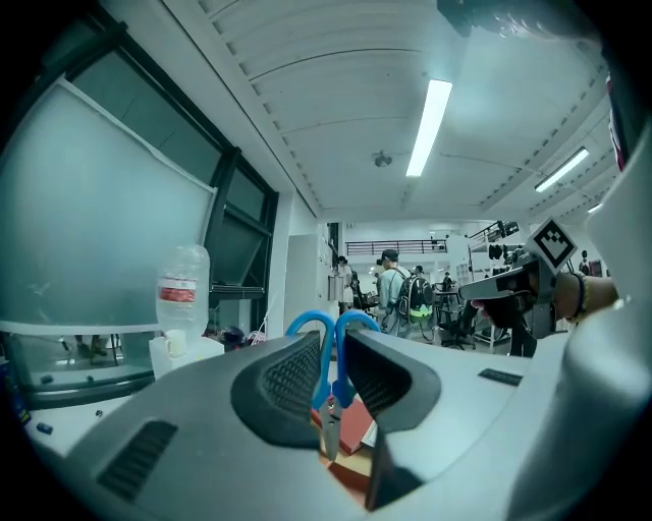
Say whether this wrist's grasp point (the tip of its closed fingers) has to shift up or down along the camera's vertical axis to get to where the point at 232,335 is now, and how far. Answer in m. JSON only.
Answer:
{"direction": "down", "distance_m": 0.846}

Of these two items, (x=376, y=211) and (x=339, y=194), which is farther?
(x=376, y=211)

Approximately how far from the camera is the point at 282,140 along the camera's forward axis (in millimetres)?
1573

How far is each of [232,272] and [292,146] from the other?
5.669ft

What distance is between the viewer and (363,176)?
2220 mm

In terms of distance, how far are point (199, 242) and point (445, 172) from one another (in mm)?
3194

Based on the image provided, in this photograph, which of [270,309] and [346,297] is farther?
[346,297]

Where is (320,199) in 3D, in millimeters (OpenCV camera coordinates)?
(-119, -1166, 2936)

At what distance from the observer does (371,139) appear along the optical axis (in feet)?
5.034

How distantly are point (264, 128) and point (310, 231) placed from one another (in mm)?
1874

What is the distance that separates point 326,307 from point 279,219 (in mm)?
1443

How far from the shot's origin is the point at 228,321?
1716 mm

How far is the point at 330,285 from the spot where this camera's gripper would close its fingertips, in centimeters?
216.2

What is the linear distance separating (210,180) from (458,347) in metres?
4.196

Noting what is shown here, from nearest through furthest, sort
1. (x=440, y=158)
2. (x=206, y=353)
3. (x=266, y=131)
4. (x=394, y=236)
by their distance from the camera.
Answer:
(x=206, y=353), (x=266, y=131), (x=440, y=158), (x=394, y=236)

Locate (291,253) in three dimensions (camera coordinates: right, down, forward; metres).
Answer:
(-0.447, -0.061, 1.962)

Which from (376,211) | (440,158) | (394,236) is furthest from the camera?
(394,236)

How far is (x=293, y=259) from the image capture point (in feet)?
6.356

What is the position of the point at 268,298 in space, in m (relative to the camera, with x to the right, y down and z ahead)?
(-0.750, 0.520, 1.890)

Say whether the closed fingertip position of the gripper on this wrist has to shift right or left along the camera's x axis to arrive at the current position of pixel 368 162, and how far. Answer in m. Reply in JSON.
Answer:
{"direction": "right", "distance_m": 0.575}

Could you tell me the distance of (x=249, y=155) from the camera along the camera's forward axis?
4.742ft

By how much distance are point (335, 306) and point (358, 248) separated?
101.04 inches

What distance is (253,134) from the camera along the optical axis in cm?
120.1

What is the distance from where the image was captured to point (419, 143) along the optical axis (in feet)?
3.814

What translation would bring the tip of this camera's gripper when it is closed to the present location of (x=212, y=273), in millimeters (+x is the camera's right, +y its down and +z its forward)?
(-979, 72, 1027)

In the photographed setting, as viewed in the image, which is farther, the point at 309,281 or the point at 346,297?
the point at 346,297

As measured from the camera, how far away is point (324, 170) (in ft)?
6.986
